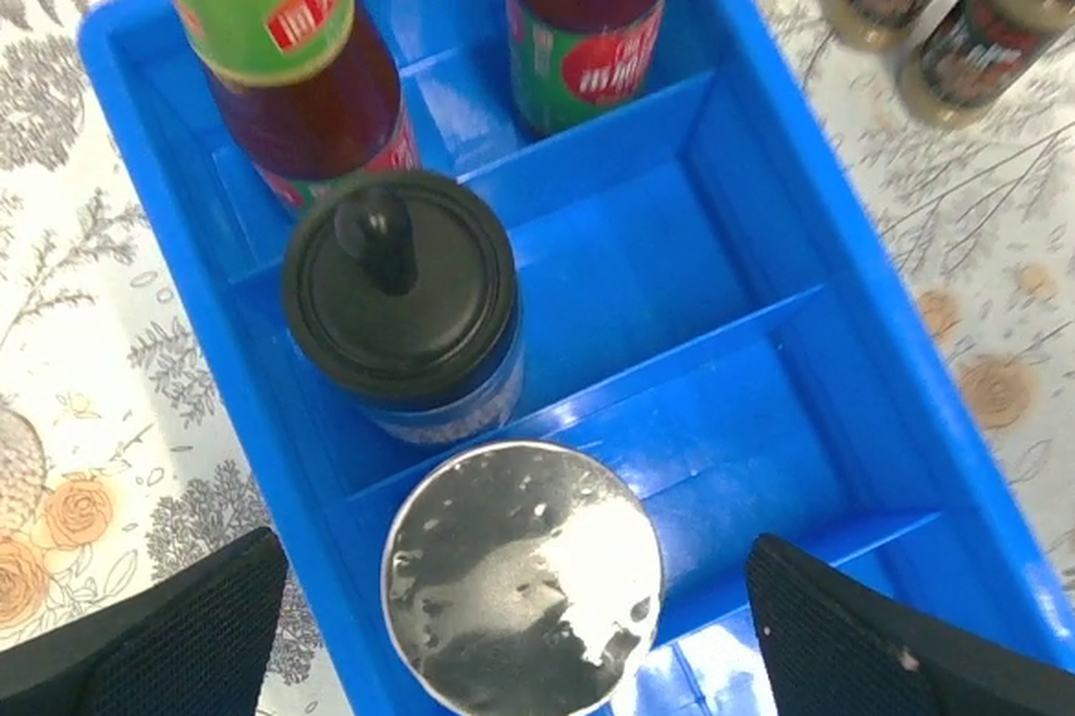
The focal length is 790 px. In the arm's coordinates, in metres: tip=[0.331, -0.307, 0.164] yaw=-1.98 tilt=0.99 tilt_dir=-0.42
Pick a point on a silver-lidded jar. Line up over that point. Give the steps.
Silver-lidded jar: at (522, 549)
Spot straight below the gripper: (518, 546)
Gap right in the image ≈ 0.001 m
Gap up in the image ≈ -0.001 m
Image right, in the arm's axes = (cos(yaw), sin(yaw)) = (cos(-1.98), sin(-1.98)) = (-0.398, -0.917)
Image up, in the arm's axes = (-sin(yaw), cos(yaw)) = (0.917, -0.398)
Move = gap right * image right + gap up * image up = 0.001 * (-0.398, -0.917) + (-0.001) * (0.917, -0.398) = (-0.001, -0.001) m
New position = tip + move = (0.331, -0.307) + (-0.001, -0.001) = (0.330, -0.308) m
Length of the move = sqrt((-0.001)^2 + (-0.001)^2) = 0.001 m
Lined up before moving (within 0.02 m)? 0.001 < 0.02, so yes
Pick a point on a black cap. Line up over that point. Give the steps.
Black cap: at (397, 272)
Spot straight below the gripper: (518, 546)
Gap right in the image ≈ -0.029 m
Gap up in the image ≈ 0.064 m
Image right, in the arm's axes = (cos(yaw), sin(yaw)) = (cos(-1.98), sin(-1.98)) = (-0.398, -0.917)
Image up, in the arm's axes = (-sin(yaw), cos(yaw)) = (0.917, -0.398)
Move = gap right * image right + gap up * image up = -0.029 * (-0.398, -0.917) + 0.064 * (0.917, -0.398) = (0.070, 0.001) m
New position = tip + move = (0.331, -0.307) + (0.070, 0.001) = (0.401, -0.306) m
Length of the move = sqrt(0.070^2 + 0.001^2) = 0.070 m
Lined up before moving (within 0.02 m)? 0.070 >= 0.02, so no
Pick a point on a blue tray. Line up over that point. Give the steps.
Blue tray: at (734, 366)
Spot straight below the gripper: (518, 546)
Gap right in the image ≈ 0.084 m
Gap up in the image ≈ 0.069 m
Image right, in the arm's axes = (cos(yaw), sin(yaw)) = (cos(-1.98), sin(-1.98)) = (-0.398, -0.917)
Image up, in the arm's axes = (-sin(yaw), cos(yaw)) = (0.917, -0.398)
Move = gap right * image right + gap up * image up = 0.084 * (-0.398, -0.917) + 0.069 * (0.917, -0.398) = (0.030, -0.104) m
New position = tip + move = (0.331, -0.307) + (0.030, -0.104) = (0.361, -0.411) m
Length of the move = sqrt(0.030^2 + (-0.104)^2) = 0.108 m
Lined up before moving (within 0.02 m)? 0.108 >= 0.02, so no
